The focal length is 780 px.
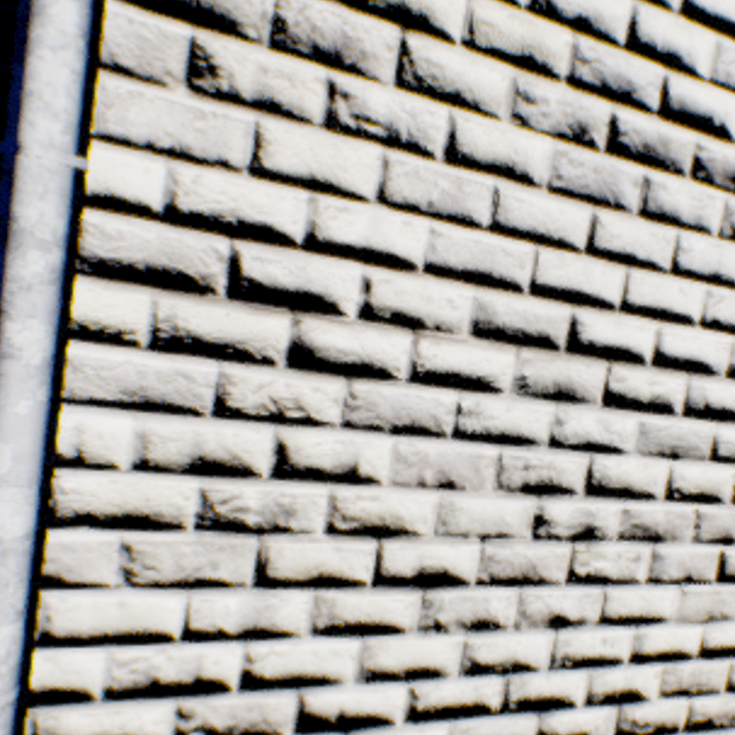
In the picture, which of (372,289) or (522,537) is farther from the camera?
(522,537)

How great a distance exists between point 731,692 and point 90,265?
2.04 metres

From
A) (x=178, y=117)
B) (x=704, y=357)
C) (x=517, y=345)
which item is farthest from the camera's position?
(x=704, y=357)

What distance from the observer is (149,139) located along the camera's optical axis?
4.91ft

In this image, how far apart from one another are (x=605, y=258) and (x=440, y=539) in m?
0.77

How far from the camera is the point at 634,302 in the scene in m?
1.84

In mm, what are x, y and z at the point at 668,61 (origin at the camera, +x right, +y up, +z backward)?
(710, 721, -1768)

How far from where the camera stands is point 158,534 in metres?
1.60

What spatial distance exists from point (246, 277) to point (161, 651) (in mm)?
767

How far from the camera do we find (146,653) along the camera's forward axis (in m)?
1.63

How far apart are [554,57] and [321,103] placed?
1.75 feet

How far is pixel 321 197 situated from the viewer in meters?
1.59

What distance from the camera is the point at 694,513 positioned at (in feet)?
6.53

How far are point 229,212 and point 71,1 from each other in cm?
42

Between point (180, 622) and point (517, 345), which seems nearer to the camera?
point (180, 622)

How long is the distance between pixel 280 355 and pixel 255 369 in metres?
0.06

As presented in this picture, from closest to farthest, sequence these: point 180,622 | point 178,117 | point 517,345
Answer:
point 178,117 < point 180,622 < point 517,345

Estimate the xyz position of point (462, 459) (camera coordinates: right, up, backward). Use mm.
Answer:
(223, -213, -1765)

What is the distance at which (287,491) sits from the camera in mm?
1661

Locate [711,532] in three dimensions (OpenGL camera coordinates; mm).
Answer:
(962, -461, -2019)

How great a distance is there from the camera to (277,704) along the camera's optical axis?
1723mm

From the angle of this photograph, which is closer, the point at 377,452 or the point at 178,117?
the point at 178,117

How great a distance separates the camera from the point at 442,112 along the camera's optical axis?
5.37 ft
